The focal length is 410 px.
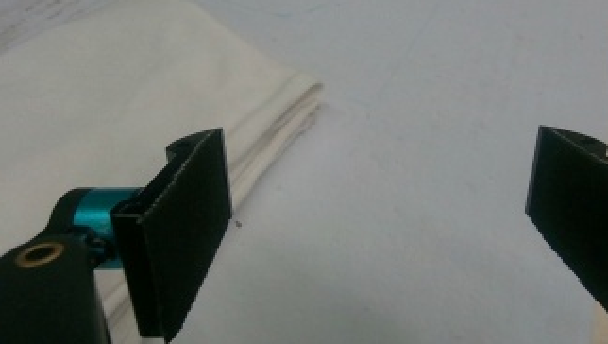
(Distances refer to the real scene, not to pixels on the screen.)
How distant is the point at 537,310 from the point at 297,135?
132 mm

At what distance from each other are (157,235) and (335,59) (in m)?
0.198

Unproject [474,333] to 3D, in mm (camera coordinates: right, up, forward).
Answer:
(63, -59, 148)

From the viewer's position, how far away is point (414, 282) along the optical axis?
0.161m

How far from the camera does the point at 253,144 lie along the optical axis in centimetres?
20.7

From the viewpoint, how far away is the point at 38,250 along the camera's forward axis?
68 mm

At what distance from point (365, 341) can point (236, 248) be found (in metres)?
0.063

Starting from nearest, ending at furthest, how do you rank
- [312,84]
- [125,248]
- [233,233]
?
[125,248], [233,233], [312,84]

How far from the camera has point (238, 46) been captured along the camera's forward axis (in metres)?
0.254

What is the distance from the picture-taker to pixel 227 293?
16.1cm

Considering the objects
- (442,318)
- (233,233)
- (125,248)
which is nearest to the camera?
(125,248)

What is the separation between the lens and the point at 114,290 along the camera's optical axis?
149mm

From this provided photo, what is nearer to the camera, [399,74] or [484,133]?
[484,133]

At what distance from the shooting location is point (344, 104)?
0.225m

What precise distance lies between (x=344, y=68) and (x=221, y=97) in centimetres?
7.4

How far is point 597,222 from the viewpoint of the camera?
7.7cm

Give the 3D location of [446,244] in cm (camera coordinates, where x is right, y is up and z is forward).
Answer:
(6.0, -3.1, 17.1)

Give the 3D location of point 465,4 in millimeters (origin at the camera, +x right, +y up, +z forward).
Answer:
(119, 124, 289)

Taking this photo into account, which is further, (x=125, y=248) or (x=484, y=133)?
(x=484, y=133)

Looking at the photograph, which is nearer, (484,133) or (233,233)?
(233,233)

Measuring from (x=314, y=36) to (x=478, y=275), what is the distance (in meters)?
0.177

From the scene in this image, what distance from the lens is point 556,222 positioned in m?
0.089

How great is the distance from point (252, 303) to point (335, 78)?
0.448ft
